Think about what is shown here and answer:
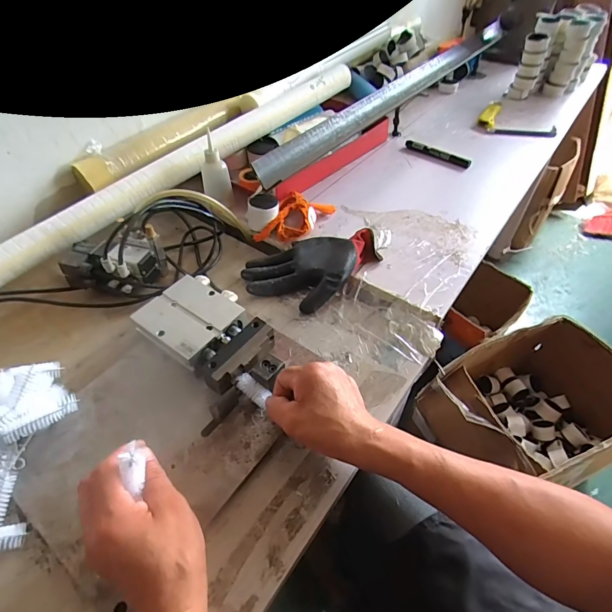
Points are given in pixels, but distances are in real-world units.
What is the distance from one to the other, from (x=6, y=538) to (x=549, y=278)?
1.91m

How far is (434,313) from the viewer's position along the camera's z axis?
0.53 metres

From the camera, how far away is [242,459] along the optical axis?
15.88 inches

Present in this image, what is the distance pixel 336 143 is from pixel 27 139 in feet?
1.64

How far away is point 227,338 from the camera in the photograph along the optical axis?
0.47m

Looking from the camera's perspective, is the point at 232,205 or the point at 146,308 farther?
the point at 232,205

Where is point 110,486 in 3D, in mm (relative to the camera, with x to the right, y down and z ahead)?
(-154, 142, 305)

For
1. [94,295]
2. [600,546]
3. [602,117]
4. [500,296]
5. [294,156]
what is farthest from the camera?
[602,117]

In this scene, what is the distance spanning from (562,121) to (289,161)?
32.59 inches

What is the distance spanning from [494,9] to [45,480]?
1.59m

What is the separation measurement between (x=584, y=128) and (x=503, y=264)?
67.2 centimetres

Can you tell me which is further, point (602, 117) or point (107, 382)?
point (602, 117)

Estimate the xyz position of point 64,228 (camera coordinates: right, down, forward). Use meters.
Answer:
(-0.363, -0.116, 0.582)

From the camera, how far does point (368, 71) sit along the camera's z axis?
1067mm

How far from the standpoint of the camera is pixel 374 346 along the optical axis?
0.51 metres

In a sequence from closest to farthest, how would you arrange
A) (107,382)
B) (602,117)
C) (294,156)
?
(107,382)
(294,156)
(602,117)

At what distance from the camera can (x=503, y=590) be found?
42.9 cm

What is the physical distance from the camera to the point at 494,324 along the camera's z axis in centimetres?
130.8

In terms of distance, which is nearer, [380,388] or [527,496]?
[527,496]

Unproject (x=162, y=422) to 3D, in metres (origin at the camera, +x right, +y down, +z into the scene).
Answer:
(-0.166, 0.135, 0.448)

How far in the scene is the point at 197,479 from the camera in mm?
390

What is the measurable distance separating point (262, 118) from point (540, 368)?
1070 mm

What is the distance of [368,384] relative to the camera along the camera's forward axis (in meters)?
0.48
